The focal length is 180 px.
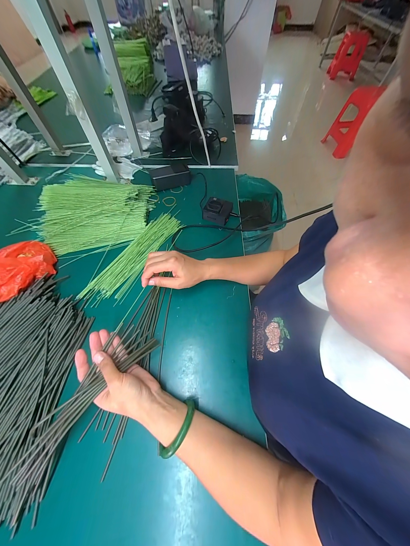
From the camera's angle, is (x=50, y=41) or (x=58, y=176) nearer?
(x=50, y=41)

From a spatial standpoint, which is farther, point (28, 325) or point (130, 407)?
point (28, 325)

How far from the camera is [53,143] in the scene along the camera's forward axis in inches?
25.74

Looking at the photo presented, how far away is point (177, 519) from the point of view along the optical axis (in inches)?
10.74

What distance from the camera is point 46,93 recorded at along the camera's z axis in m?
0.89

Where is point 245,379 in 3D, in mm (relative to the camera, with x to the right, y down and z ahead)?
(80, 213, 362)

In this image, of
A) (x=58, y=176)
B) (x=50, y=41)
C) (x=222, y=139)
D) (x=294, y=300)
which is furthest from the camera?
(x=222, y=139)

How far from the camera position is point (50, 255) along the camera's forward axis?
0.46 meters

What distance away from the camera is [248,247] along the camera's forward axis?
78.5 centimetres

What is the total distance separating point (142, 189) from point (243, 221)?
0.47 m

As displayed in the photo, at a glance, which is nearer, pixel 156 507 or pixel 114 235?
pixel 156 507

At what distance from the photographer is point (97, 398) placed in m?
0.28

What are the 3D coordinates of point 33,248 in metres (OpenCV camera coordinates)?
(-0.433, -0.061, 0.458)

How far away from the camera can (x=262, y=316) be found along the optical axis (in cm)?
30.6

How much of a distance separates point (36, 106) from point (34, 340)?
718 millimetres

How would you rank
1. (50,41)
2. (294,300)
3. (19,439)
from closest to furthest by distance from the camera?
(294,300) → (19,439) → (50,41)

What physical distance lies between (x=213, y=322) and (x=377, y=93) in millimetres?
2538

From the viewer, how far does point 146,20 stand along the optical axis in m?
1.36

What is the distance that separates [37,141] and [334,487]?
1.14 meters

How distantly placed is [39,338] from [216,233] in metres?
0.47

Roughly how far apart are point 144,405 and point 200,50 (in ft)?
6.20

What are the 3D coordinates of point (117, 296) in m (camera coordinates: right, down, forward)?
(-0.212, 0.056, 0.440)

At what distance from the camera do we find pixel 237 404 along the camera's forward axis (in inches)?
13.44
